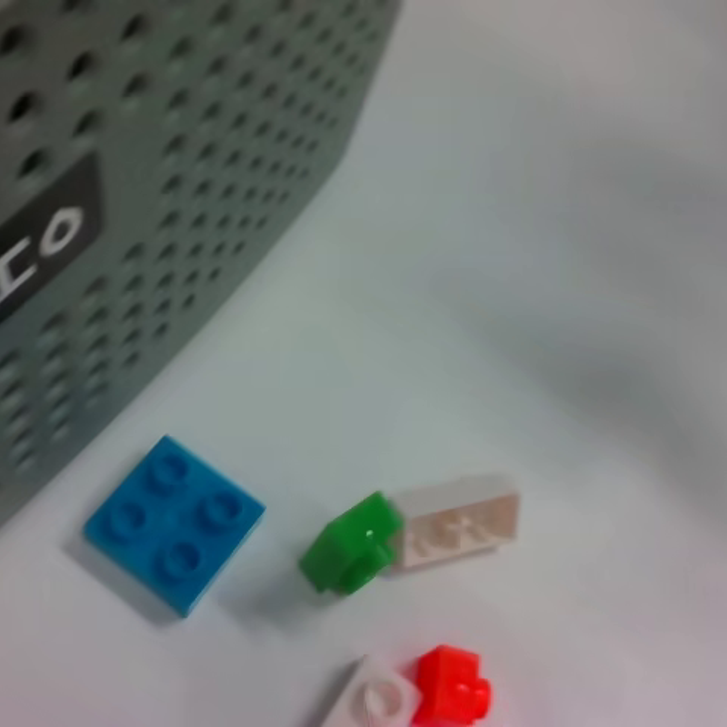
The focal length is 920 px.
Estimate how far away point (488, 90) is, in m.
0.32
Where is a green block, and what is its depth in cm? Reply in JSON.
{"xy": [353, 542], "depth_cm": 19.9}
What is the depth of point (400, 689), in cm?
20.6
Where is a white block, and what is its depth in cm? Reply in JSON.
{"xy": [459, 520], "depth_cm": 22.7}
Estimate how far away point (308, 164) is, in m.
0.23
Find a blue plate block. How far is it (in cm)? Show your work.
Pixel: (173, 523)
Endpoints: (130, 576), (213, 468)
Span in the image = √((213 - 130)² + (576 - 468)²) = 136 px
Real span ≈ 3.2 cm
Distance from the camera = focal length × real span / span in the image = 920 × 3.2 / 136 = 21.6 cm
